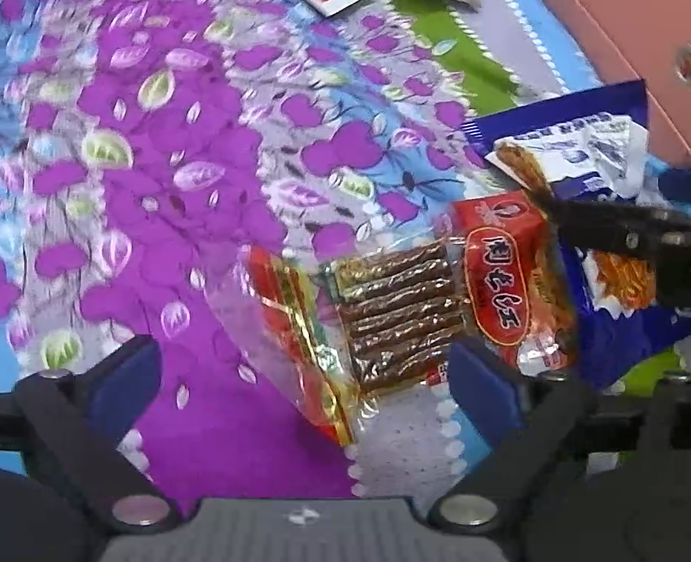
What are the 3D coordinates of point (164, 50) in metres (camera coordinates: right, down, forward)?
(-0.104, -0.132, 0.289)

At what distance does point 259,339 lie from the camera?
0.219m

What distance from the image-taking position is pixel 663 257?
0.153 metres

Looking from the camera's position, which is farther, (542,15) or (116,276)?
(542,15)

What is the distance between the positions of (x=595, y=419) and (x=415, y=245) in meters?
0.164

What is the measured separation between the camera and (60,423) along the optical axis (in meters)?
0.078

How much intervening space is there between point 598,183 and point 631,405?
19.1 centimetres

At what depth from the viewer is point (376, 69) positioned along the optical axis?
33.3cm

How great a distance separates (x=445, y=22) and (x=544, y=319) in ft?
0.818

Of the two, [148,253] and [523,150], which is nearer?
[148,253]

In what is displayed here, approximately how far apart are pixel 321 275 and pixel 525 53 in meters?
0.262

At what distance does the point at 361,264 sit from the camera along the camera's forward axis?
233 mm

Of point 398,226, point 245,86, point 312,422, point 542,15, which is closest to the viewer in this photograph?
point 312,422

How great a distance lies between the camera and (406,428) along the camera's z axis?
0.220 metres

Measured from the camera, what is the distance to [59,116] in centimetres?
25.5

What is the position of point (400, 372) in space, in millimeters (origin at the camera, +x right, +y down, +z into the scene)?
(22, 37, 223)

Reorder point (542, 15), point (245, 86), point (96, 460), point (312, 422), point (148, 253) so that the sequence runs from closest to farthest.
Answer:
point (96, 460)
point (312, 422)
point (148, 253)
point (245, 86)
point (542, 15)

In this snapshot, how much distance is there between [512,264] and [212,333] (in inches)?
5.40

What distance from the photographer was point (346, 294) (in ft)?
0.748

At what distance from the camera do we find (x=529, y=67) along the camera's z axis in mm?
365

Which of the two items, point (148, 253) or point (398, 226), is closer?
point (148, 253)

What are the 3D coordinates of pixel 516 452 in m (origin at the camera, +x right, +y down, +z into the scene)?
(0.025, 0.026, 0.077)

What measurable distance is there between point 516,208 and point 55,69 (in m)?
0.262
